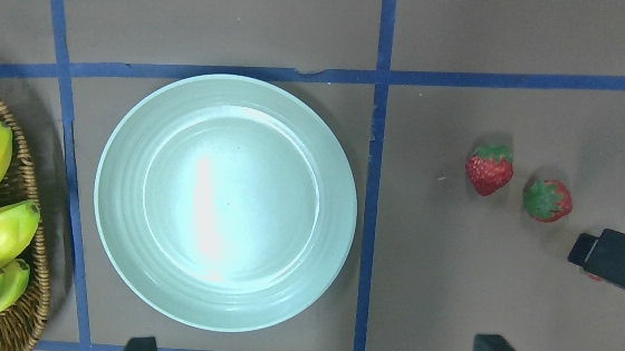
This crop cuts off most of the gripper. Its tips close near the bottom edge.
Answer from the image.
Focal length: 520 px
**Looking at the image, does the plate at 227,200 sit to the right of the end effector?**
no

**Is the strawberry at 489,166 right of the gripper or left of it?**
right

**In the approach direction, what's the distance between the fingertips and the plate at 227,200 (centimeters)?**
25 centimeters

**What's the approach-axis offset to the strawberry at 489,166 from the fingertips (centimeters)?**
22 centimeters

